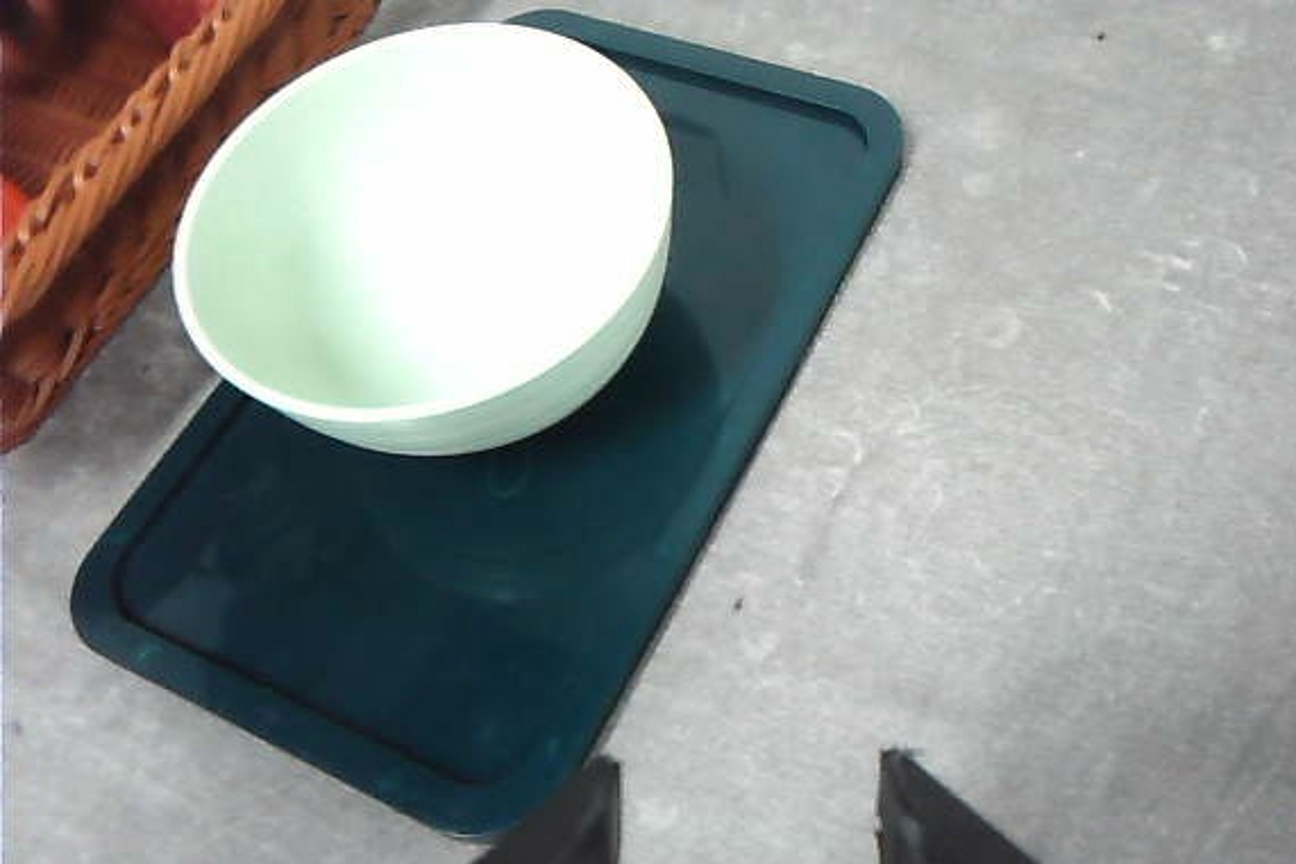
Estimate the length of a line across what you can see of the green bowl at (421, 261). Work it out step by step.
Physical size ≈ 13.1 cm
Opposite edges: (178, 238), (668, 238)
Apparent size = 668 - 178 = 490 px
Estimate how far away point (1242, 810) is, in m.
0.249
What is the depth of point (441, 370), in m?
0.314
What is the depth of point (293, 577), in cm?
29.7
